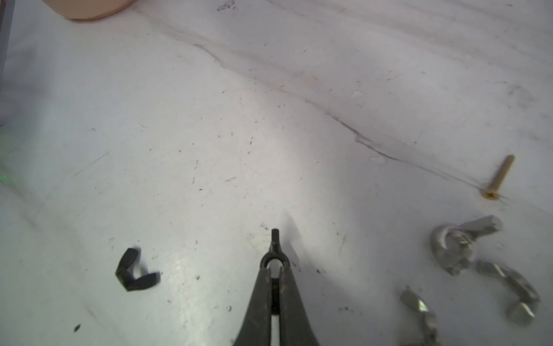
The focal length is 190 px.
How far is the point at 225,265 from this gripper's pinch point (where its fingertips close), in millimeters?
34

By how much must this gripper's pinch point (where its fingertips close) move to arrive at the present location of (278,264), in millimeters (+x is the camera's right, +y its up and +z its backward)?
(4, -1, -14)

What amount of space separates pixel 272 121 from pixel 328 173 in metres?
0.057

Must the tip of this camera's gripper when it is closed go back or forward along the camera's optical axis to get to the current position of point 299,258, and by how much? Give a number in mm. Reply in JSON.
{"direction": "forward", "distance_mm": 19}

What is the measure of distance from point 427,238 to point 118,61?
0.288 m

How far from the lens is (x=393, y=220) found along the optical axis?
11.9 centimetres

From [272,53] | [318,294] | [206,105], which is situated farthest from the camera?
[272,53]

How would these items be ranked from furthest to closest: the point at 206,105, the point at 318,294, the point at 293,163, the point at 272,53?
the point at 272,53 > the point at 206,105 > the point at 293,163 > the point at 318,294

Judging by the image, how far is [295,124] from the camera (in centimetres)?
15.1

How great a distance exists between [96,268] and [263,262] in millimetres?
102

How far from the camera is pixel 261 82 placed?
16.9cm

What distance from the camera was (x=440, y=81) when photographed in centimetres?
15.8

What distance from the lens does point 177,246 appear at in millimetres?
120

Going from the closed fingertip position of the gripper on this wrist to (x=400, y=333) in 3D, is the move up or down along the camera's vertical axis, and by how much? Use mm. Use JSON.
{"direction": "down", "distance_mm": 27}

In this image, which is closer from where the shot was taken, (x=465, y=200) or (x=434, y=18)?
(x=465, y=200)

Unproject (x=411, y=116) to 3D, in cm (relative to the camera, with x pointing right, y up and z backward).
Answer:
(10.4, 3.5, -14.7)

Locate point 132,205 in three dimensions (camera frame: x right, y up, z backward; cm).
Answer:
(-9.6, -2.5, -13.2)

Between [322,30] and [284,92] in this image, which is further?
[322,30]

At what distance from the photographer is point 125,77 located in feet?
0.598

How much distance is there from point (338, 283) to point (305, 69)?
0.156 m

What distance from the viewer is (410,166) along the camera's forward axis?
0.131 meters

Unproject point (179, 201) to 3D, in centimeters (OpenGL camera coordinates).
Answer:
(-6.3, -2.2, -13.1)

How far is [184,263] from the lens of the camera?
116 mm

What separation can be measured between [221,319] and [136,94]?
7.05 inches

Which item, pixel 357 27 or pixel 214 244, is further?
pixel 357 27

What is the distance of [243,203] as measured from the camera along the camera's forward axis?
12.8cm
